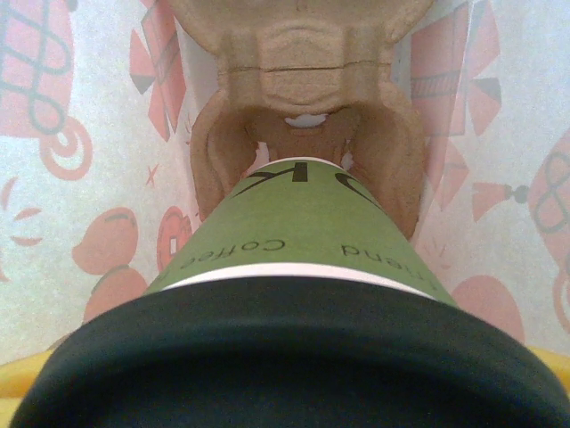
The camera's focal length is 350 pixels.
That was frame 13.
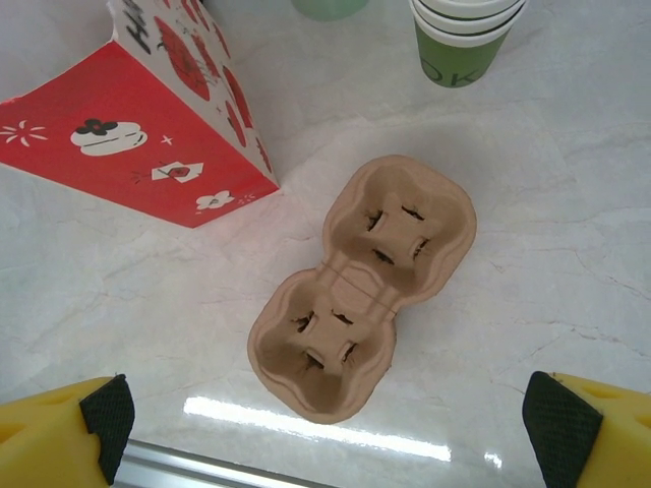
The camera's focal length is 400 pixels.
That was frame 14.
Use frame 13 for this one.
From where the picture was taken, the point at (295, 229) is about 7.4 cm away.
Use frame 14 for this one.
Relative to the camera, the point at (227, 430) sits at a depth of 40.8 cm.
